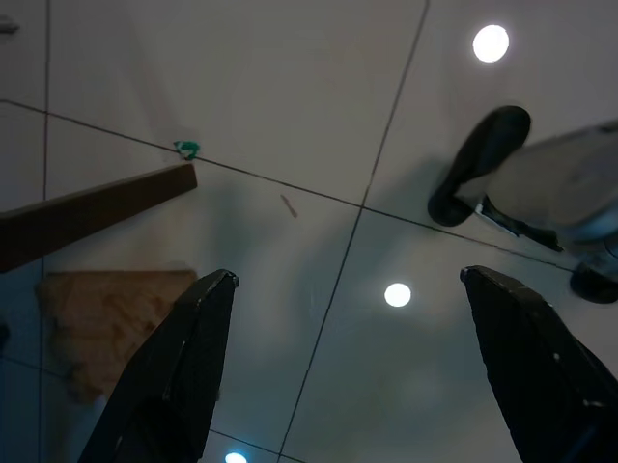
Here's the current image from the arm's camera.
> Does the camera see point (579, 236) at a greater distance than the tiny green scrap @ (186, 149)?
No
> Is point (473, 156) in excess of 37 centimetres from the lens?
Yes
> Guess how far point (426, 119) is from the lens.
About 58.1 centimetres
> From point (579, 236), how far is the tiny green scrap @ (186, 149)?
About 56.0 centimetres
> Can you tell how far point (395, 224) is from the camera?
About 63.1 centimetres
